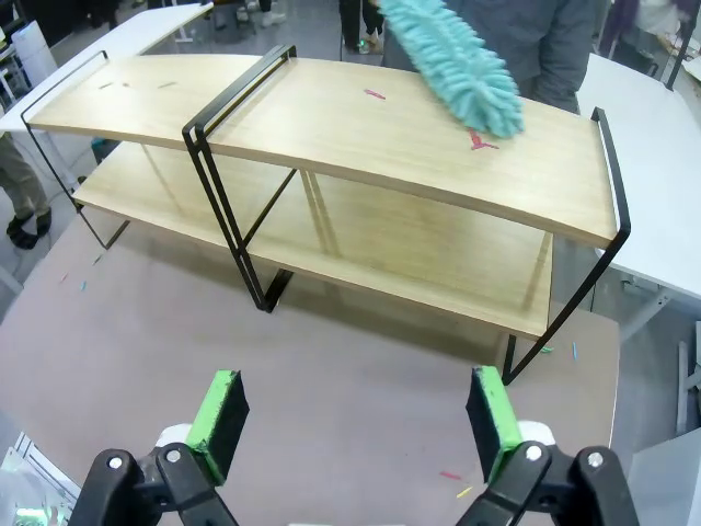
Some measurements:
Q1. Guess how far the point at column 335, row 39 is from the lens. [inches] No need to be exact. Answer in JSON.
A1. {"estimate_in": 134}

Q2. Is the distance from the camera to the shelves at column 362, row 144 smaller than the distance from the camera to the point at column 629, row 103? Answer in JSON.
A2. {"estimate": true}

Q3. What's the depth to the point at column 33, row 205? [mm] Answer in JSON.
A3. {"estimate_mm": 1605}

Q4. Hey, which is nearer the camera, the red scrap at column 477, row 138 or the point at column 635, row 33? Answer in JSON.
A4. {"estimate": "red scrap at column 477, row 138"}

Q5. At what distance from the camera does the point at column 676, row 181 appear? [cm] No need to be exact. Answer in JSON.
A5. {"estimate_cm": 79}

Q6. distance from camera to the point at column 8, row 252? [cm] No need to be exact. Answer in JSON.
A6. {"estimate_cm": 158}

